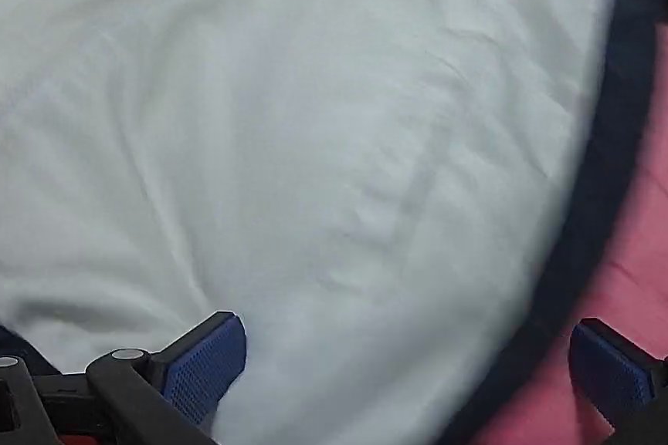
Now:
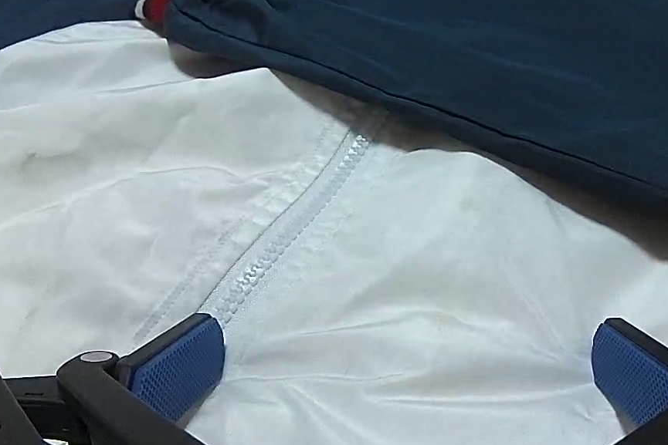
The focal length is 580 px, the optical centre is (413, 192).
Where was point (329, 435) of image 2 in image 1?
out of view
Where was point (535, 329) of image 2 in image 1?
out of view
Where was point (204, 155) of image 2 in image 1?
out of view
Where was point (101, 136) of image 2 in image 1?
out of view
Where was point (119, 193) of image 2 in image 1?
out of view
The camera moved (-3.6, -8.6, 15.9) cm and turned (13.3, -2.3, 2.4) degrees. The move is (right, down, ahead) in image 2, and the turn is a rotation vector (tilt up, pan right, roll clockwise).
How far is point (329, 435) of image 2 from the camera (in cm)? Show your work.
In image 1: out of view, so can't triangulate
Estimated depth ≈ 10.9 cm
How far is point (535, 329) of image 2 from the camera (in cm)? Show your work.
In image 1: out of view, so can't triangulate
Estimated depth ≈ 13.5 cm
